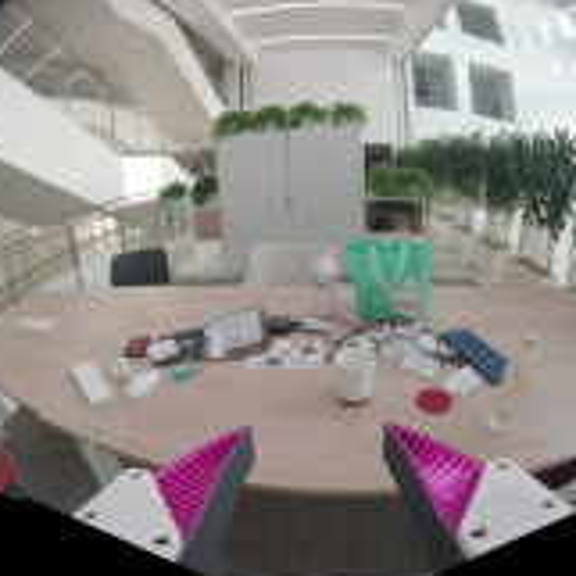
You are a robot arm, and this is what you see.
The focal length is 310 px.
Quick one: depth of the dark notebook near (477,355)? Reply in plain English.

I'd estimate 29.3 inches.

Quick one: depth of the white cup-like container near (355,370)? Reply in plain English.

I'd estimate 24.2 inches.

Quick one: depth of the green bag near (388,273)? Reply in plain English.

I'd estimate 37.9 inches.

Quick one: depth of the point at (488,105)? Reply in plain English.

I'd estimate 183.5 inches.

Quick one: depth of the large round wooden table near (277,431)? Reply in plain English.

I'd estimate 23.5 inches.

Quick one: depth of the point at (141,448)? Reply in plain English.

I'd estimate 21.6 inches.

how far is the point at (348,116) from the dark notebook near (477,355) in real life
Reply in plain English.

I get 122.4 inches.

